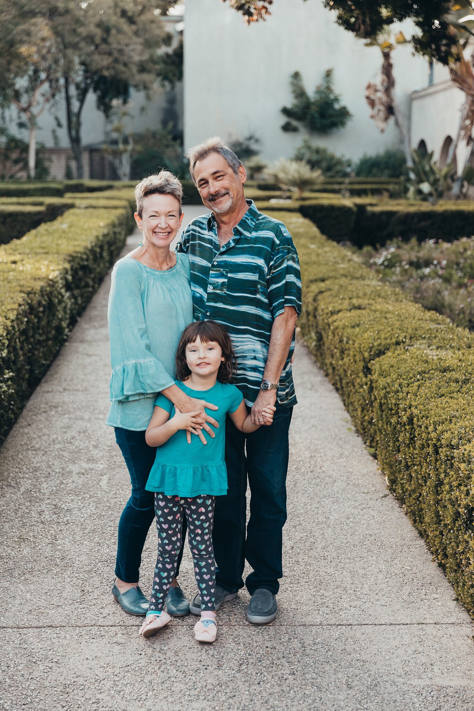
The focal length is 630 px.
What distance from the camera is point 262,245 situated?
7.81 feet

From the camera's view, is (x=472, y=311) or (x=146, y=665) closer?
(x=146, y=665)

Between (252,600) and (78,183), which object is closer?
(252,600)

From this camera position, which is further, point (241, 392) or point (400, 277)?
point (400, 277)

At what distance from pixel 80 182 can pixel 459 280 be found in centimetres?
1706

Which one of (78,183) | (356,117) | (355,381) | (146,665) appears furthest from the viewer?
(356,117)

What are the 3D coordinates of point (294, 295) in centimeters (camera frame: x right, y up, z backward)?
(22, 23, -240)

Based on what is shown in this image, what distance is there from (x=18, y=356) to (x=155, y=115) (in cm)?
2915

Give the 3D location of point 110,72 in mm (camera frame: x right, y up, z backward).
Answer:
(-5263, 11758, -26078)

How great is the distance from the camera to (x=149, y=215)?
90.0 inches

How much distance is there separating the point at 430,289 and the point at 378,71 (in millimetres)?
19953

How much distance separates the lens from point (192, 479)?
7.57 feet

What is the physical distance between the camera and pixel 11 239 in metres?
13.6

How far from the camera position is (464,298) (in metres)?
7.09

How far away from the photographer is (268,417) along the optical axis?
237cm

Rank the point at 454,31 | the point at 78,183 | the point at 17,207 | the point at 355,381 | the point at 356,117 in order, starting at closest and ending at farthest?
the point at 355,381 < the point at 454,31 < the point at 17,207 < the point at 78,183 < the point at 356,117

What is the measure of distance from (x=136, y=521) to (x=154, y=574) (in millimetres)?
214

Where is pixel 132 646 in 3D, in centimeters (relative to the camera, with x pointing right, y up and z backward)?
(-39, -109, -236)

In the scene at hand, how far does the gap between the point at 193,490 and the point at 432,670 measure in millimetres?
1065

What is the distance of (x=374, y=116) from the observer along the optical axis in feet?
57.1

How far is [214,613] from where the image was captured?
243 centimetres

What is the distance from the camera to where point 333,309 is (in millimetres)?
5215

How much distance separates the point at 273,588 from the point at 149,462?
763 millimetres
